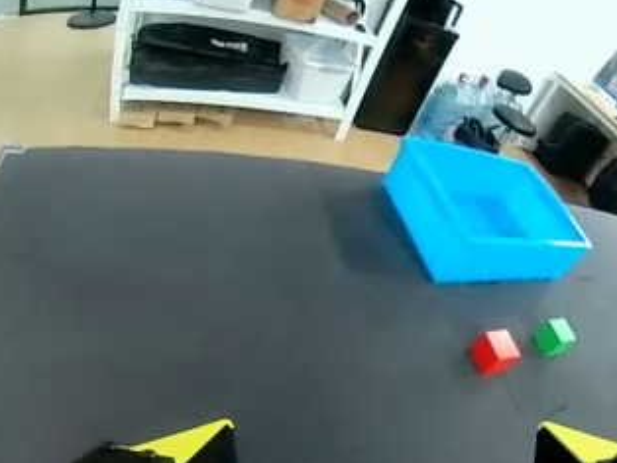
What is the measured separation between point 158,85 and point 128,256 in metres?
1.570

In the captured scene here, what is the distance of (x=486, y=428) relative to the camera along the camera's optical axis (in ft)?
0.942

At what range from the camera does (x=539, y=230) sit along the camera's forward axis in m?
0.502

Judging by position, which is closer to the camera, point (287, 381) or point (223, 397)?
point (223, 397)

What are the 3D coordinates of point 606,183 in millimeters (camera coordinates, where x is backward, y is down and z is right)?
(-1618, -277, 1415)

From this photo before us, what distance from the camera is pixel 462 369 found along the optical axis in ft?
1.076

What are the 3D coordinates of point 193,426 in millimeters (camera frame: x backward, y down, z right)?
(-234, 120, -77)

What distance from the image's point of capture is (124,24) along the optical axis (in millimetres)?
1407

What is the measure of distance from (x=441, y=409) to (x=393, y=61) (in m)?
1.936

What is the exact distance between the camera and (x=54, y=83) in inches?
69.27

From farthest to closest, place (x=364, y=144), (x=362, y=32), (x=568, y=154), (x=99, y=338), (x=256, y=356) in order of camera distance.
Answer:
(x=568, y=154) > (x=364, y=144) > (x=362, y=32) > (x=256, y=356) > (x=99, y=338)

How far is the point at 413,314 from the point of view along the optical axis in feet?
1.183

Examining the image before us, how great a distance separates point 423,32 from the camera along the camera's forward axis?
5.946ft

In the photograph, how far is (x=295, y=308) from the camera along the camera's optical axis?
333mm

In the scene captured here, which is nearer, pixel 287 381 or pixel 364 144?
pixel 287 381

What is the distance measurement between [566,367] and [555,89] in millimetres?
2730

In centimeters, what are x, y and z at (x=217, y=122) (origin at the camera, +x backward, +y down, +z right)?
(-183.7, -50.3, -43.0)

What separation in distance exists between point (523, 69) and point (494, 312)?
250.5 centimetres

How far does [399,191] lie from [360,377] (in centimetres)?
23.8

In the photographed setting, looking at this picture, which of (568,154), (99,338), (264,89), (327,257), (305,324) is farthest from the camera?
(568,154)

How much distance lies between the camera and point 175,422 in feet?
0.761

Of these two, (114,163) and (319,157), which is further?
(319,157)

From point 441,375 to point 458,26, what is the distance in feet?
7.436
